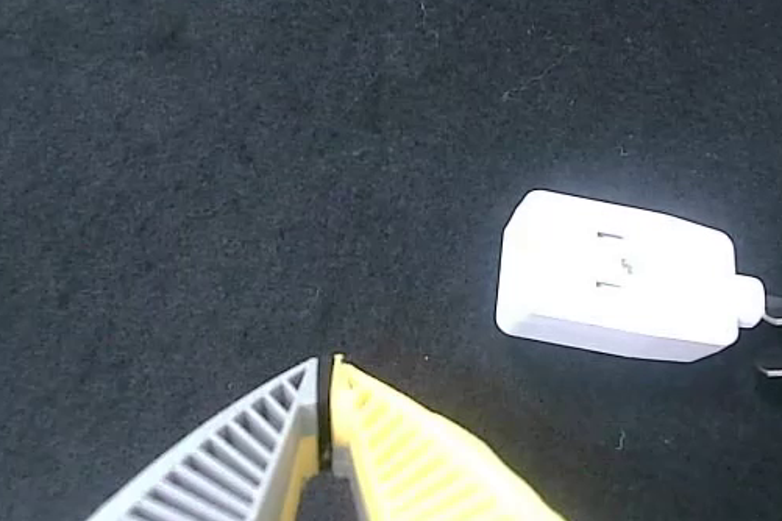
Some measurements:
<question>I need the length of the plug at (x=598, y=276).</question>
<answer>I'd say 6 centimeters.</answer>
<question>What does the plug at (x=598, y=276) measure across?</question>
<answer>Something like 3 centimeters.</answer>
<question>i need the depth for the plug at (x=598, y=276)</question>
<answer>Roughly 15 centimeters.</answer>
